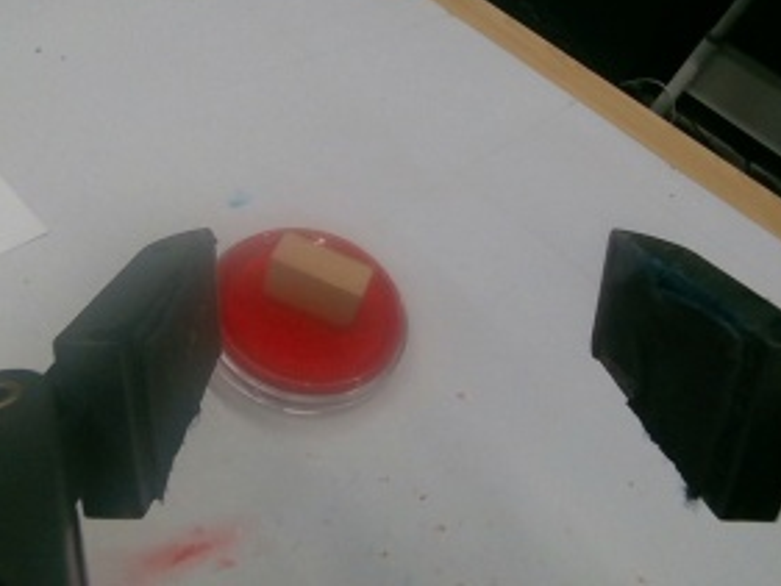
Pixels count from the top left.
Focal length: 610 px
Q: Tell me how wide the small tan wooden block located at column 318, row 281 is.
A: 2.4 centimetres
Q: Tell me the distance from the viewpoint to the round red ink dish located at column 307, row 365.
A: 21.4 centimetres
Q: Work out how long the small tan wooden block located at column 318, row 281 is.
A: 3.5 centimetres
